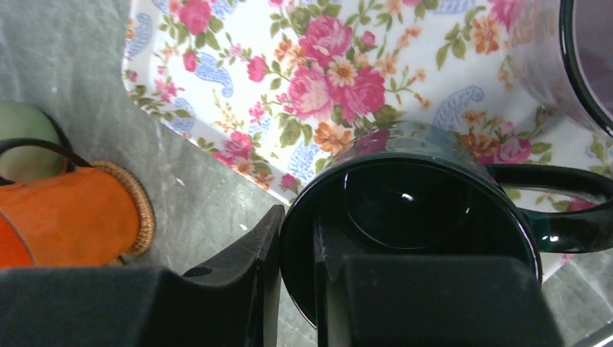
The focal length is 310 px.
Kindly provide the distance between the floral tray located at (288, 72) and the mauve-grey cup located at (572, 58). In centimeters, please. Return JSON.
Answer:
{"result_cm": 14.5}
How much farther away does the dark green cup located at (413, 209) sit than the mauve-grey cup located at (572, 58)? In centimeters, please. Return JSON.
Answer:
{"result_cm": 7.9}
Which has the larger distance to the camera, the spot at pixel (566, 42) or the floral tray located at (288, 72)? Return JSON.
Answer:
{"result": "floral tray located at (288, 72)"}
